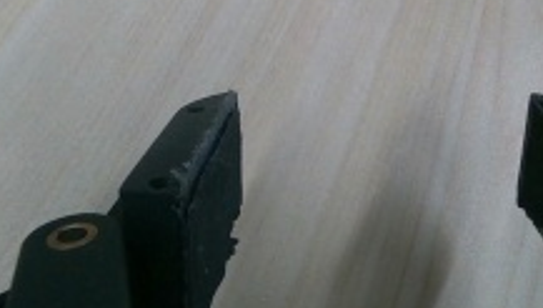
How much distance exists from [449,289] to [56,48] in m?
0.105

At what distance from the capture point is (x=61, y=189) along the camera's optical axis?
0.122m

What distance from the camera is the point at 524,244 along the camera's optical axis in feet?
0.400

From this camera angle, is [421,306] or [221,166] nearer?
[221,166]

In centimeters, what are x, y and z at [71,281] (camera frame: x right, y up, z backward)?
(-2.1, -1.3, -6.2)

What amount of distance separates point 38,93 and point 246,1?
0.173 ft

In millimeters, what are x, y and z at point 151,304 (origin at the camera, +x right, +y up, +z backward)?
(-15, -19, -74)

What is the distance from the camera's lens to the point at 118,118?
4.97 inches

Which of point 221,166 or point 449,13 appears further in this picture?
point 449,13

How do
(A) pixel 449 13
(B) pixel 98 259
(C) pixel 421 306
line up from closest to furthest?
(B) pixel 98 259 → (C) pixel 421 306 → (A) pixel 449 13

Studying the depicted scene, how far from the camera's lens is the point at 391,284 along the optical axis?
119 mm

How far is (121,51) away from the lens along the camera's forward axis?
0.131 m

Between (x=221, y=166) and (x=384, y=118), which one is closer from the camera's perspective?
(x=221, y=166)

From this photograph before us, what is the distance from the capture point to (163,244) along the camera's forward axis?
0.233ft

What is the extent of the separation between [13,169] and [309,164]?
0.207 feet

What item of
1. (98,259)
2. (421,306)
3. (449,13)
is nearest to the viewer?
(98,259)

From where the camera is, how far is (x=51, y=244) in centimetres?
6.8

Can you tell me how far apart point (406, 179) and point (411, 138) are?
0.033ft

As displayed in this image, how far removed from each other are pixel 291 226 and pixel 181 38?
0.171ft

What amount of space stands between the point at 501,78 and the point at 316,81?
0.048m

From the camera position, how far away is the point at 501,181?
0.126 meters

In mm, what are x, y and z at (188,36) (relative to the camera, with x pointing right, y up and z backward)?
(-20, 29, -133)

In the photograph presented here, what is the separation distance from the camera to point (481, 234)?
122 millimetres
